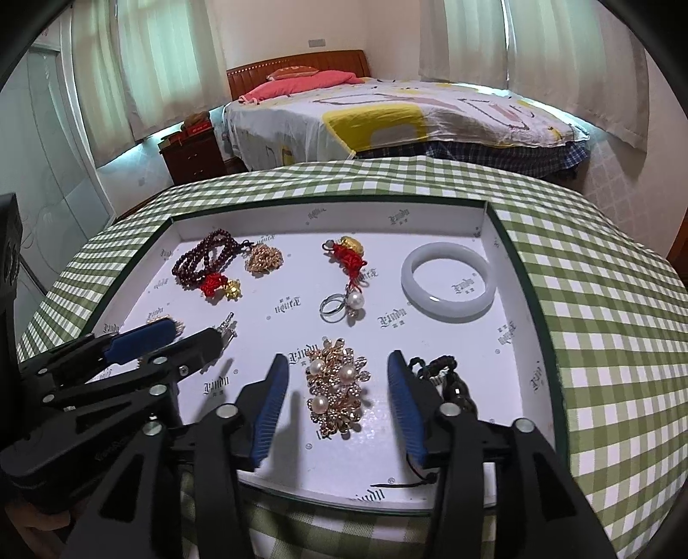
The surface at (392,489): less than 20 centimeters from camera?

Yes.

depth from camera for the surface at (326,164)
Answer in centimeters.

Its depth is about 38.9 centimeters.

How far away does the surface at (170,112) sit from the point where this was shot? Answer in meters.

1.457 meters from the camera.

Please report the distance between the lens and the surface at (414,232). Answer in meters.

0.216 meters or so.

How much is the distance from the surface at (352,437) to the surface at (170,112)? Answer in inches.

I get 98.1 inches.

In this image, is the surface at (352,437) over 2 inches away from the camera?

Yes.

